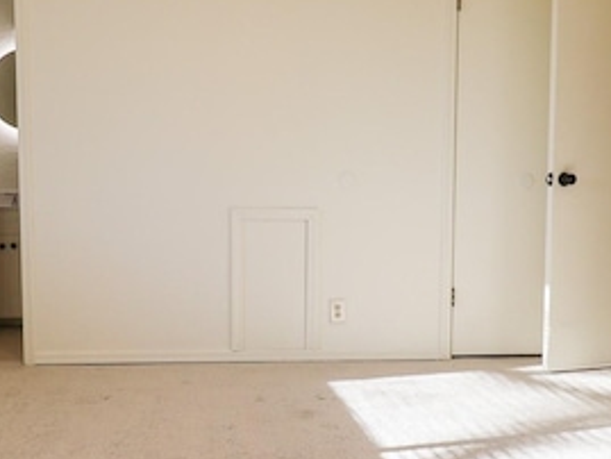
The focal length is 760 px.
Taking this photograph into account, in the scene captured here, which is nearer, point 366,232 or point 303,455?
point 303,455

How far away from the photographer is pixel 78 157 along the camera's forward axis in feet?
12.0

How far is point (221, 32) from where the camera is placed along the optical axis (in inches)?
147

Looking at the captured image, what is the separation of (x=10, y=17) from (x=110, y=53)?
69.4 inches

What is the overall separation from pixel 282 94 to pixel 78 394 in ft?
5.72

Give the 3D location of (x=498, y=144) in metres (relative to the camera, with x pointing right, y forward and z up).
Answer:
(0.96, 3.96, 0.42)

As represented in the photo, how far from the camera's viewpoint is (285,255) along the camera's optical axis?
381 centimetres

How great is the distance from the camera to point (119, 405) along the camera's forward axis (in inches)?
115

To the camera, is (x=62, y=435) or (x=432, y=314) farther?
(x=432, y=314)

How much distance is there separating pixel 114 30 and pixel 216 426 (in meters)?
2.04

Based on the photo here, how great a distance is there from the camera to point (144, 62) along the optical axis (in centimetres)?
369

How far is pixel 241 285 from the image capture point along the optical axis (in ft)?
12.4

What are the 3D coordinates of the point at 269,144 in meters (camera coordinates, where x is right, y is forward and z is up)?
(-0.19, 3.78, 0.42)

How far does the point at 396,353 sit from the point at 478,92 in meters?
1.38

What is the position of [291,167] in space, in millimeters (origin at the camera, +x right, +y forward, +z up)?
(-77, 3804, 307)

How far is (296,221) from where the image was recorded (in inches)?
150

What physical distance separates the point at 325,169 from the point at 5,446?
6.77ft

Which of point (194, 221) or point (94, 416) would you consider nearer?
point (94, 416)

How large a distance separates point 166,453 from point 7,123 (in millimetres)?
3314

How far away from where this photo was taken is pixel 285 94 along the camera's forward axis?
3.79 meters

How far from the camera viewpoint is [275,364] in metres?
3.75
